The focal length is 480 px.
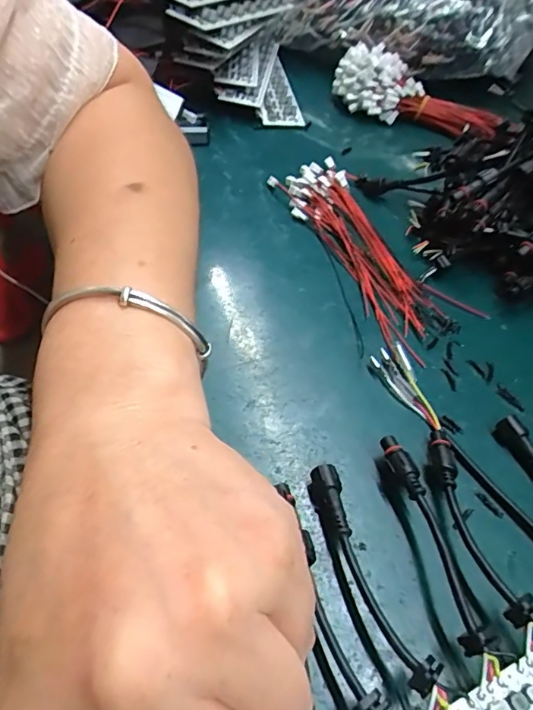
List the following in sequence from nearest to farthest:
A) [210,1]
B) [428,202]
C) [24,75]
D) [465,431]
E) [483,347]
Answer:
[24,75]
[465,431]
[483,347]
[428,202]
[210,1]

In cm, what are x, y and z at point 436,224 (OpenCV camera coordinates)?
(11.9, -9.1, 33.8)

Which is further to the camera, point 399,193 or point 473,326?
point 399,193

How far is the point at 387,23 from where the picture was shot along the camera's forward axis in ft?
1.591

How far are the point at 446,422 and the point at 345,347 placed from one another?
0.237 feet

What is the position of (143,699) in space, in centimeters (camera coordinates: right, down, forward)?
(-2.3, 6.5, 9.1)

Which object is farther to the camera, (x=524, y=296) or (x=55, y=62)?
(x=524, y=296)

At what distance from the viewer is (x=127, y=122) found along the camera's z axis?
0.243m

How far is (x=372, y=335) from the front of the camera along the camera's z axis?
0.298 metres

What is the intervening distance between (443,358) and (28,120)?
0.249m

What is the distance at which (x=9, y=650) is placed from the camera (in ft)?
0.333

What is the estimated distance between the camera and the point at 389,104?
463 millimetres

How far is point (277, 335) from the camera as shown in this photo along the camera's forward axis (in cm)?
30.2

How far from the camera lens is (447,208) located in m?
0.326

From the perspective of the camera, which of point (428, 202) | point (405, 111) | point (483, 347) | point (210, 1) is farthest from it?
point (405, 111)

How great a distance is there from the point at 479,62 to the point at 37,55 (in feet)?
1.425

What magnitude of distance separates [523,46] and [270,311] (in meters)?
0.380

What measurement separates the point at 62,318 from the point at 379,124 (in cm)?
41.4

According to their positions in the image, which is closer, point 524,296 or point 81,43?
point 81,43

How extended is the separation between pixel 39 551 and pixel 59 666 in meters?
0.030

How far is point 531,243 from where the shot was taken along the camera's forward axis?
30.3 cm

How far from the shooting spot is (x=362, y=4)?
51.2 centimetres

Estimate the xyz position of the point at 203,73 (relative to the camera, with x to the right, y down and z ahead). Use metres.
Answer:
(-0.059, -0.264, 0.454)
